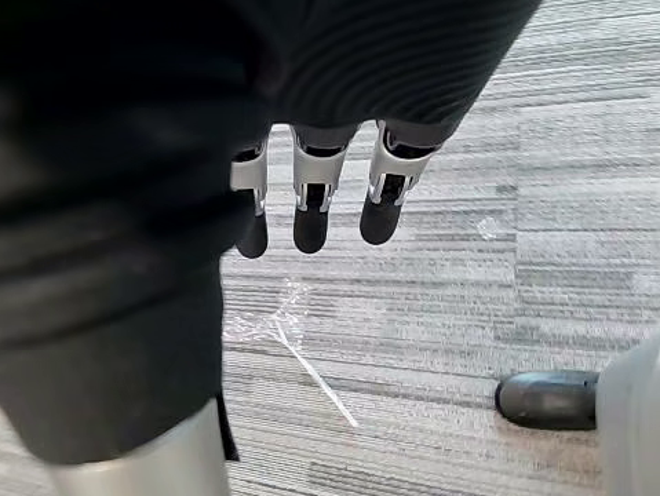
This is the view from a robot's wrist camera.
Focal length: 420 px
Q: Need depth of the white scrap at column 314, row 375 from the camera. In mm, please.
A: 579 mm
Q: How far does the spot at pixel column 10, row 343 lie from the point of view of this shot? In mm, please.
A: 46 mm
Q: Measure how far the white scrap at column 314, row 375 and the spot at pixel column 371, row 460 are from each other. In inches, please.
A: 5.1 in
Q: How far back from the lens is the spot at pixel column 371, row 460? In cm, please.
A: 53.3 cm
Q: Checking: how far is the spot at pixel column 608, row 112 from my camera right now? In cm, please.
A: 59.7 cm
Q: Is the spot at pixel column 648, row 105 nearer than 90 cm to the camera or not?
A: yes
